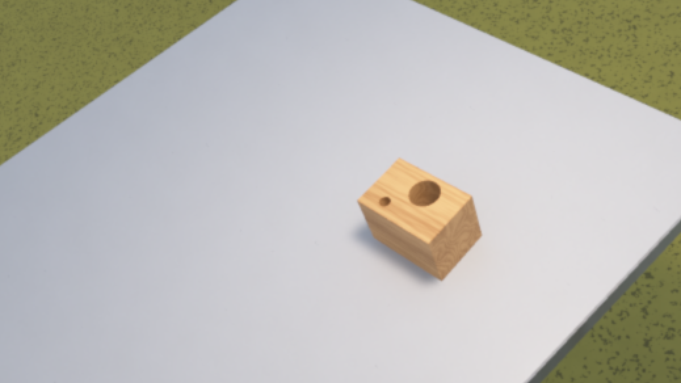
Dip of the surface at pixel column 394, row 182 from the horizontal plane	0°
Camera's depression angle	47°
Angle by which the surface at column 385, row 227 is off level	90°
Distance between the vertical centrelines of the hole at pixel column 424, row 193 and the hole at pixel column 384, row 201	0.043 m
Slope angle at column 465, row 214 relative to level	89°
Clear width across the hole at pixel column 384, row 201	0.013 m
